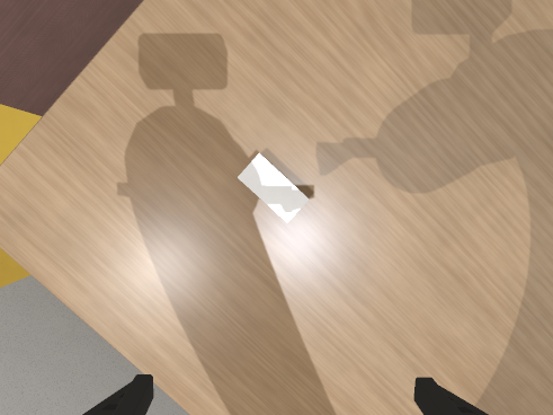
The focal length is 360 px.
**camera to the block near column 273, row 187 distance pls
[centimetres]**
Approximately 36.7 cm.

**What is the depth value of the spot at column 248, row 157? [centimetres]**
Approximately 38.6 cm.

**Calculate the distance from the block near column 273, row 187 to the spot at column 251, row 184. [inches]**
Approximately 0.9 in.

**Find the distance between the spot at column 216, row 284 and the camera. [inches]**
Approximately 15.5 in.

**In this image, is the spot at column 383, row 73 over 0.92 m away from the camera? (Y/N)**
N.

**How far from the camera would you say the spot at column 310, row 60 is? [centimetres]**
Approximately 38.2 cm.

